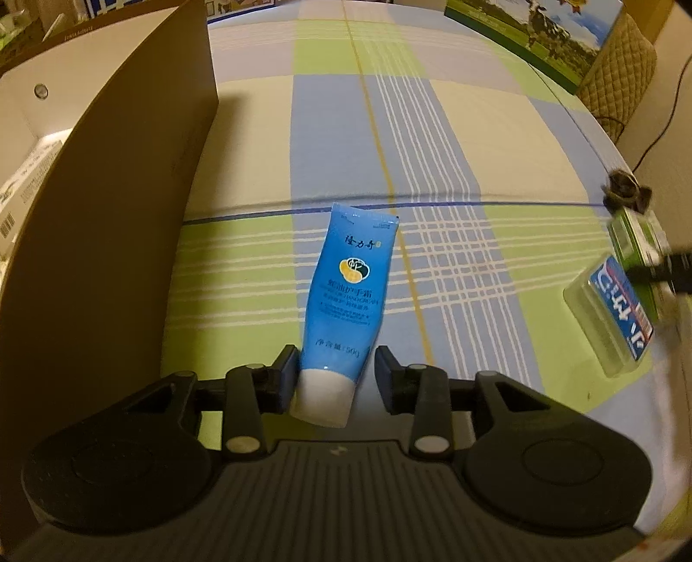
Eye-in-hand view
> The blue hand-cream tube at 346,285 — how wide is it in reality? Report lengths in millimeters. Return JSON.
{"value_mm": 39}
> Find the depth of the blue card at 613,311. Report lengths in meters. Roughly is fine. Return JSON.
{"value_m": 0.16}
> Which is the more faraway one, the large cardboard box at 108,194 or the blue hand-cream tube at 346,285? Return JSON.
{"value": "blue hand-cream tube"}
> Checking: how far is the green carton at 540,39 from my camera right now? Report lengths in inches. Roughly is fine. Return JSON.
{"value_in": 13}
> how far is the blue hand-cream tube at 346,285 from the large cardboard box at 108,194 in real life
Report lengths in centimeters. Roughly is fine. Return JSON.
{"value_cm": 12}
